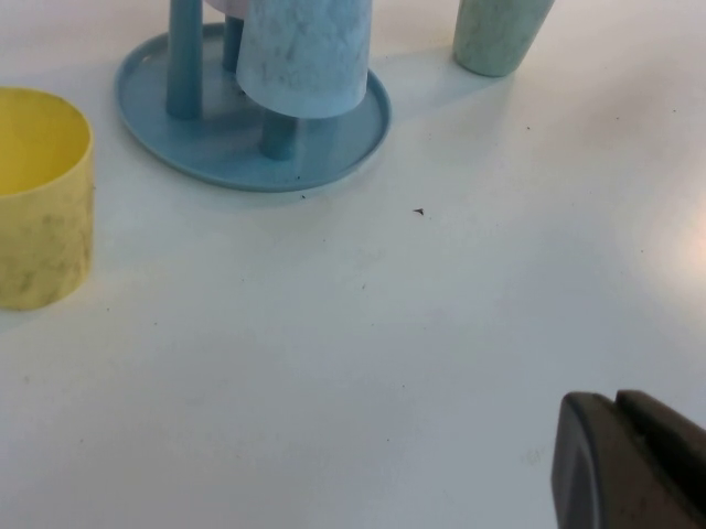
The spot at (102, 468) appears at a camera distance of twenty-eight centimetres.
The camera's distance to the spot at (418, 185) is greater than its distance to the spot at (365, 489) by fifteen centimetres.
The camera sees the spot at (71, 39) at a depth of fifty centimetres.
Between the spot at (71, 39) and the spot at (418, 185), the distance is twenty-eight centimetres.
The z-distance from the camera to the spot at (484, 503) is thirty centimetres.
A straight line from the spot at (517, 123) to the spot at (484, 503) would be thirty-two centimetres long.
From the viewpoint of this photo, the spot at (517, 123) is fifty-two centimetres away.
